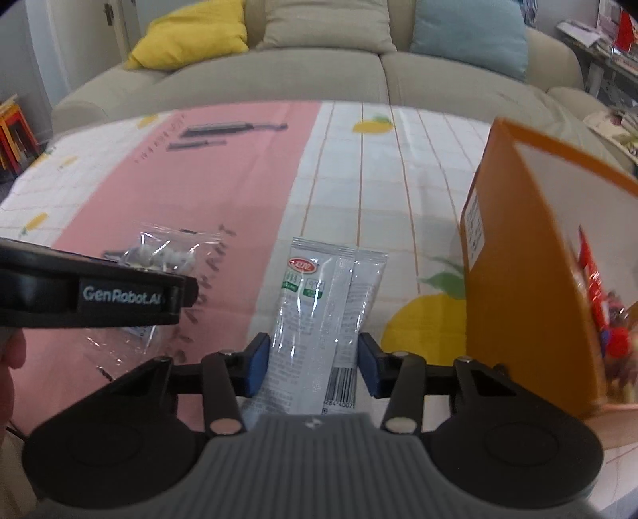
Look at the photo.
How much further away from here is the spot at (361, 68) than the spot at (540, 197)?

48.4 cm.

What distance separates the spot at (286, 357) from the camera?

13.7 cm.

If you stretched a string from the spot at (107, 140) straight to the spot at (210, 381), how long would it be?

58.9 cm.

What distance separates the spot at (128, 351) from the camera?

18.3 cm.

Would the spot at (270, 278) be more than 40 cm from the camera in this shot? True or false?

False.

